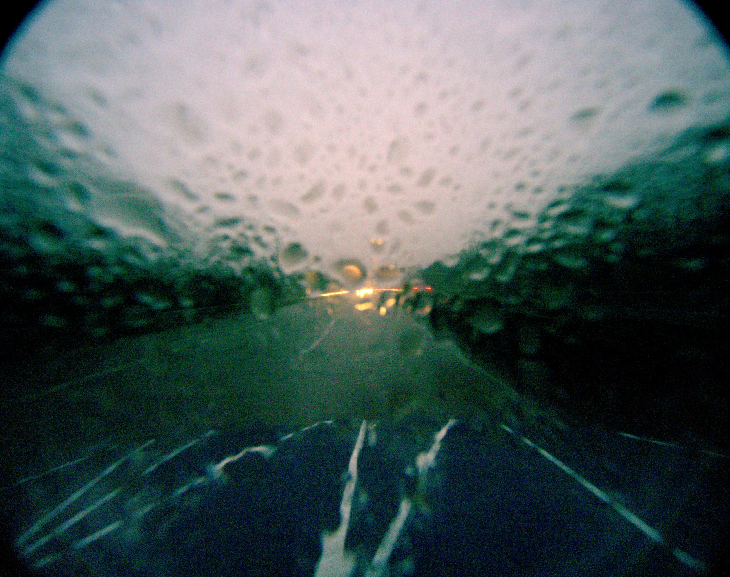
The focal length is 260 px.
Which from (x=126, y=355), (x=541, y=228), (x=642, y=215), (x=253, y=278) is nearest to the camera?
(x=126, y=355)

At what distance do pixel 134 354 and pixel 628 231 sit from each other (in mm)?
52390

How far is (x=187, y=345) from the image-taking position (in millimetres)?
8459

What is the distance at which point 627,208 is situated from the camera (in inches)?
1367

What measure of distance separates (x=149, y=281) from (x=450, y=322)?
138ft

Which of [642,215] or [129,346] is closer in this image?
[129,346]

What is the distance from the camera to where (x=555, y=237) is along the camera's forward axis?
141 feet

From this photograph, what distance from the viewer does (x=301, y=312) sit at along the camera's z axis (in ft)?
65.4

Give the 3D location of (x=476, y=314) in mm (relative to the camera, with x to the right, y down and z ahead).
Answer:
(3794, 812, 8864)

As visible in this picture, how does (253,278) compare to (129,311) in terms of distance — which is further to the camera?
(253,278)

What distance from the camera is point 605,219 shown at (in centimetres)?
4082

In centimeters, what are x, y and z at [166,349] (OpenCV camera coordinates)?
(-629, 181, 806)

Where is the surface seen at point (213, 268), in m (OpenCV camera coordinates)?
(-23.03, -3.41, 38.47)

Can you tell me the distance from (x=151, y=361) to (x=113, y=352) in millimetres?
2603

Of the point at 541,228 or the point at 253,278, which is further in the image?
the point at 253,278

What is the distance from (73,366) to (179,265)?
36.7m

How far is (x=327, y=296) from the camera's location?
60.4 m

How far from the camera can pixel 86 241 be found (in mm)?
24805

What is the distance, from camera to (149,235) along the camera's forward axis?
5124 cm

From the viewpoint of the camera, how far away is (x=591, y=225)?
43073 mm

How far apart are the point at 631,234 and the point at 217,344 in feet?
161

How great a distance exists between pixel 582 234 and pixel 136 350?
2186 inches

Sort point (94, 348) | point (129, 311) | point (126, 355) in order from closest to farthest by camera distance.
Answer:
point (126, 355), point (94, 348), point (129, 311)
